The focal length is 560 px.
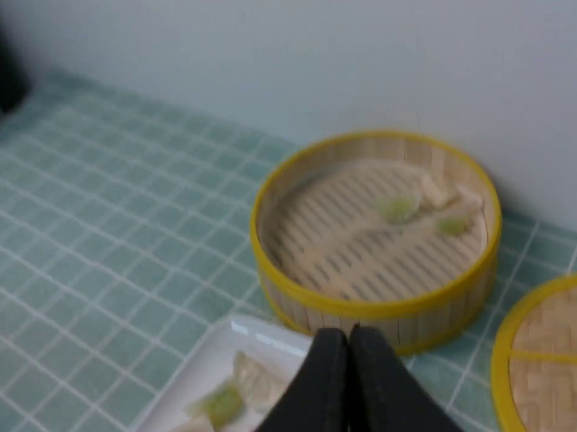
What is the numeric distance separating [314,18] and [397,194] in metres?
0.212

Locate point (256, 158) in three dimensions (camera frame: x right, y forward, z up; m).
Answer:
(-0.041, 0.725, 0.075)

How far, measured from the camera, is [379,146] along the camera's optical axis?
65.3 cm

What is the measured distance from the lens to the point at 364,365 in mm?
91

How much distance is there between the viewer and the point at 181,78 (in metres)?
0.802

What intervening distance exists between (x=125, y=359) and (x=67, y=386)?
5.4cm

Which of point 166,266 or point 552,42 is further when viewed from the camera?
point 166,266

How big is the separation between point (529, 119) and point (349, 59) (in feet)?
0.663

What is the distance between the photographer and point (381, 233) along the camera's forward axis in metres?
0.582

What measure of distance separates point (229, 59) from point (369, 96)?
19.6 cm

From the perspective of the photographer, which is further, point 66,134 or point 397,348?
point 66,134

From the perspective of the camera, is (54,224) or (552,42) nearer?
(552,42)

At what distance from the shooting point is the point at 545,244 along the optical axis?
23.88 inches

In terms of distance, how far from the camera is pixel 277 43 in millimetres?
656

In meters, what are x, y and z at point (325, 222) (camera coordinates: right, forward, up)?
(0.041, 0.600, -0.007)

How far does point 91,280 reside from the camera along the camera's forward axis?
602mm

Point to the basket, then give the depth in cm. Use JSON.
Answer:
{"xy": [376, 306], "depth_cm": 47.8}

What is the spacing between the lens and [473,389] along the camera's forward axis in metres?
0.488
